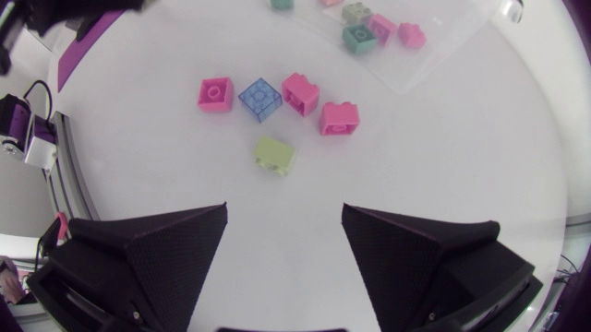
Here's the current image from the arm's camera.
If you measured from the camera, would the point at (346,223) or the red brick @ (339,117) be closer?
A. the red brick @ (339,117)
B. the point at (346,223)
B

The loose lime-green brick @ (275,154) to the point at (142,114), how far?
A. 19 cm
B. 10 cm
A

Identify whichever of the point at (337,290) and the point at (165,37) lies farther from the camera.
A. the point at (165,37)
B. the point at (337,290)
A

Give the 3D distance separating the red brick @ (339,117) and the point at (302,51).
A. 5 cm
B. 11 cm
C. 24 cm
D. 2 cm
B

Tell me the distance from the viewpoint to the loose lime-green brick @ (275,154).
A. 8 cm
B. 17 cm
B

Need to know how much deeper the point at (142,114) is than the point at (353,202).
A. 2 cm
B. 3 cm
B

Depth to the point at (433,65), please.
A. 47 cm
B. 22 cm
B

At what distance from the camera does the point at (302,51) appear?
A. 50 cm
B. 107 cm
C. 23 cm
C

